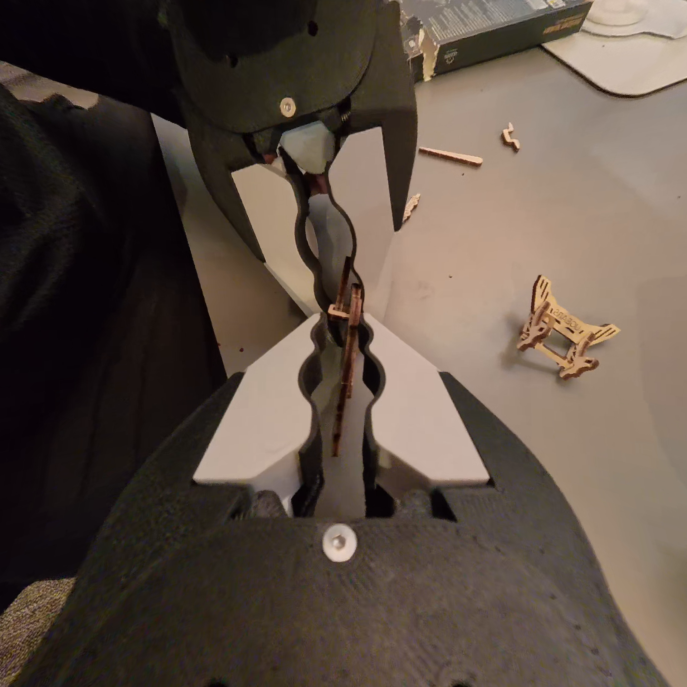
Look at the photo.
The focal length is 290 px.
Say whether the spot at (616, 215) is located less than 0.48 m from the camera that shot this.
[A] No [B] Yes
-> [B] Yes
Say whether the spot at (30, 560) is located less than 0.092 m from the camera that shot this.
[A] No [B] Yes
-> [A] No
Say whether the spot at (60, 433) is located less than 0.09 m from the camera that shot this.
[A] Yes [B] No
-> [B] No
